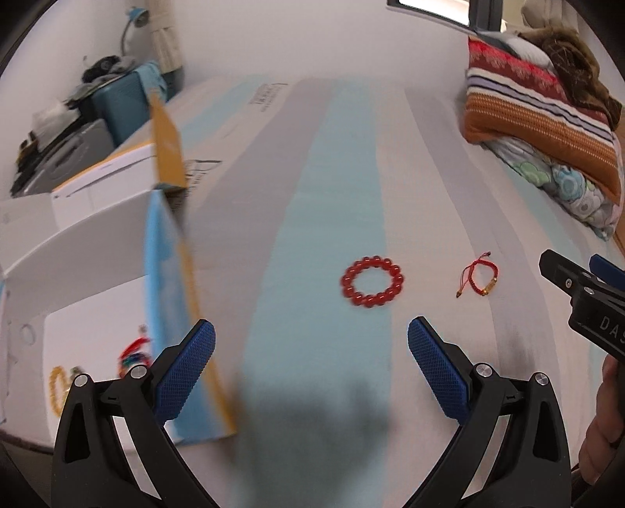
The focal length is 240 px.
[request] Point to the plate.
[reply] Can't see any plate
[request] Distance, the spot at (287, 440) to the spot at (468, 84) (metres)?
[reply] 1.001
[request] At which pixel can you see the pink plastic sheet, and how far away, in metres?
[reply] Not in frame
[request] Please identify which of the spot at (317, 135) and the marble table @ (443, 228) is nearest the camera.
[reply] Can't see any marble table
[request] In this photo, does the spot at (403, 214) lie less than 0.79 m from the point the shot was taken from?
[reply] Yes
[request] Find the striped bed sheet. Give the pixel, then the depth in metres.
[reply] (332, 176), 0.423 m
